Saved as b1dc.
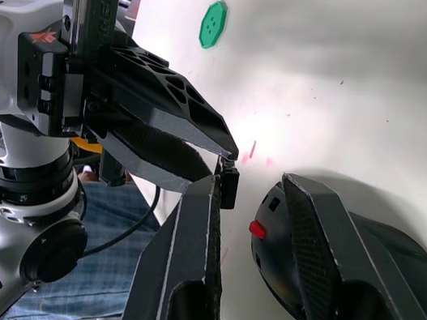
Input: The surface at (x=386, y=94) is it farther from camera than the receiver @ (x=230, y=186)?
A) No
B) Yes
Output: B
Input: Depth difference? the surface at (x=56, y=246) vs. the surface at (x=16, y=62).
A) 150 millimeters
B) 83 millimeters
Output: A
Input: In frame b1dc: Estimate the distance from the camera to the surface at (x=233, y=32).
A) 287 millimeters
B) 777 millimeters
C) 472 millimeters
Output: A
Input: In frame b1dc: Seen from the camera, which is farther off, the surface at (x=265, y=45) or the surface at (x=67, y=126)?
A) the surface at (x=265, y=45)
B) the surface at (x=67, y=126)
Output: A
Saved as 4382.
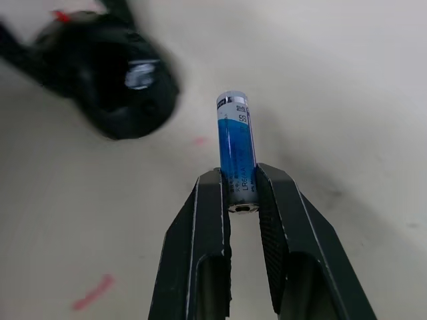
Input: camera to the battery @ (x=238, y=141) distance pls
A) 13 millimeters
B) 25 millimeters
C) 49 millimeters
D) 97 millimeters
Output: D
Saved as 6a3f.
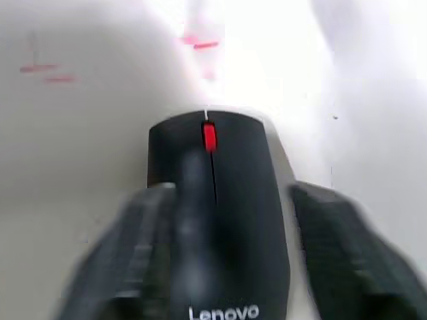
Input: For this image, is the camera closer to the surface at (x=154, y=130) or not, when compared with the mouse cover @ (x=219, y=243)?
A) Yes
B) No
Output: B
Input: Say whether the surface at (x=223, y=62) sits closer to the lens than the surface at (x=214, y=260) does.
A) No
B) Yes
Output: A
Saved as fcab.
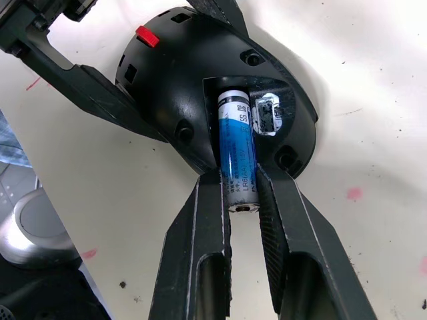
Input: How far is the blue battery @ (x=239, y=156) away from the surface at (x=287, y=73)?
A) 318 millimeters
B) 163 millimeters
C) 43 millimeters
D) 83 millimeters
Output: C
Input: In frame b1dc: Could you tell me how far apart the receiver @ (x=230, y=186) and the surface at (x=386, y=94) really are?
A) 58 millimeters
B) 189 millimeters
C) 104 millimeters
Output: C
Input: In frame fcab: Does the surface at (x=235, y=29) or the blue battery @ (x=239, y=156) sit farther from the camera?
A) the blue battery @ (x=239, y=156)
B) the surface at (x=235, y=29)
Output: B
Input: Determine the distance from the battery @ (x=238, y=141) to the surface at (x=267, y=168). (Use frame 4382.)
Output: 15 millimeters
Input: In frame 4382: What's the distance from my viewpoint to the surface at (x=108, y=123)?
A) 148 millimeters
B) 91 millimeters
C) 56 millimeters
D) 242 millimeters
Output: A
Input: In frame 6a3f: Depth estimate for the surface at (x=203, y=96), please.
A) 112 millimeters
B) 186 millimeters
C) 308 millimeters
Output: B
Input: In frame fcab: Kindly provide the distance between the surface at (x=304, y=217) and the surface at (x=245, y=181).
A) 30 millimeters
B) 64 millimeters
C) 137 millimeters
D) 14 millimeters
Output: A
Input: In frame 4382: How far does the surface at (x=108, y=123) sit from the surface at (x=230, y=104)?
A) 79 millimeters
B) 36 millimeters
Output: A
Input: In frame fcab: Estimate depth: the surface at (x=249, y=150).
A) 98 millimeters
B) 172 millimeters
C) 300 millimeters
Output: A
